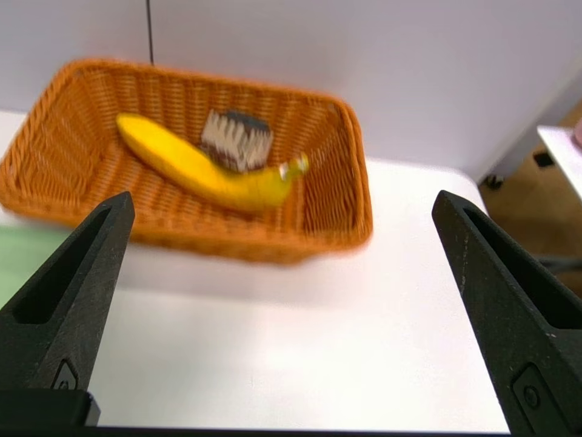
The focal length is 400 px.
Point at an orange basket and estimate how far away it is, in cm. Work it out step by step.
Location: (68, 165)
Opposite edges: (17, 133), (368, 191)
Span in the image = sqrt((368 - 17)**2 + (191 - 133)**2) = 356 px
True span ~ 29.7 cm
Distance = focal length * true span / span in the image = 400 * 29.7 / 356 = 33.4 cm
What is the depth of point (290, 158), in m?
0.45
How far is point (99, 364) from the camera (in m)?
0.30
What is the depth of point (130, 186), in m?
0.40
